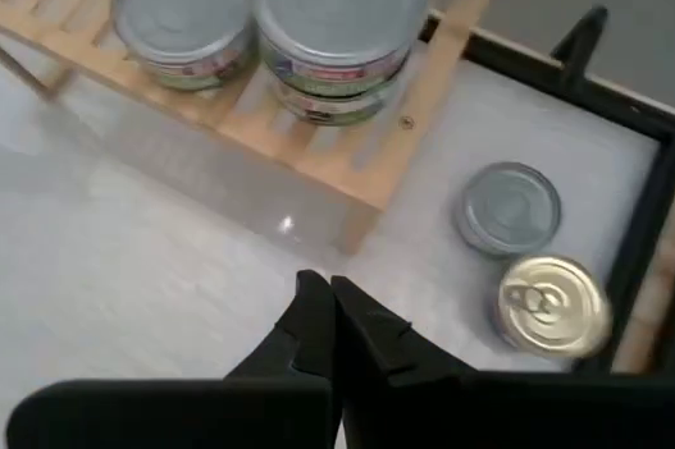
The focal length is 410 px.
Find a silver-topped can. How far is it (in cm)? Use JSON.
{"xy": [505, 209], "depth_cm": 37.5}
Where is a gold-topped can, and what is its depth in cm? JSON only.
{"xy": [552, 303], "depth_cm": 33.5}
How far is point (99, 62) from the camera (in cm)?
27.0
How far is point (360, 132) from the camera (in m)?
0.24
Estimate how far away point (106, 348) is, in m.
0.38
